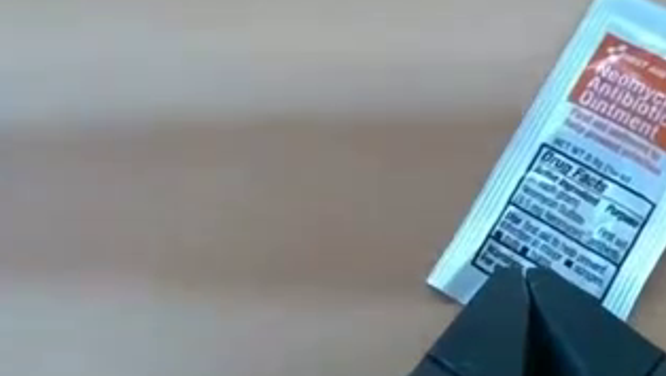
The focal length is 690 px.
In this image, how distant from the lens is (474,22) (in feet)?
0.407

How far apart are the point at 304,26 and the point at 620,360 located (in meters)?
0.087

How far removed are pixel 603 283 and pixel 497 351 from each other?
43mm

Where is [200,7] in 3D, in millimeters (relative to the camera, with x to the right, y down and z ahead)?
(-24, -34, 137)

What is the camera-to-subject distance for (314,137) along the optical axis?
0.415 feet

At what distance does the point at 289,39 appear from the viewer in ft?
0.432

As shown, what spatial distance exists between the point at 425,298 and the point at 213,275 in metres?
0.037

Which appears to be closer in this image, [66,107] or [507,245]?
[507,245]

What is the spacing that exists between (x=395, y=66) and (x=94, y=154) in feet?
0.188

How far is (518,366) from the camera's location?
7.0cm

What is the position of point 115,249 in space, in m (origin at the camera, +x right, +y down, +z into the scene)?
(-0.037, 0.011, 0.130)

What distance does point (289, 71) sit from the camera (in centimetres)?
13.0

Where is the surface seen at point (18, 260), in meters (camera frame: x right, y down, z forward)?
(-0.054, 0.013, 0.134)

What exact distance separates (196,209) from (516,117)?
0.059m

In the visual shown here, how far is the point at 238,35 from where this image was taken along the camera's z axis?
0.440ft

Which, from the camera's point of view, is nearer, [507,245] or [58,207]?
[507,245]

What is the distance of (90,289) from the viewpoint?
129mm

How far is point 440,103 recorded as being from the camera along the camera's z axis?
122 mm

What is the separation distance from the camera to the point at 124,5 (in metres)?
0.141

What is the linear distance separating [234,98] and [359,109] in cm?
2.3
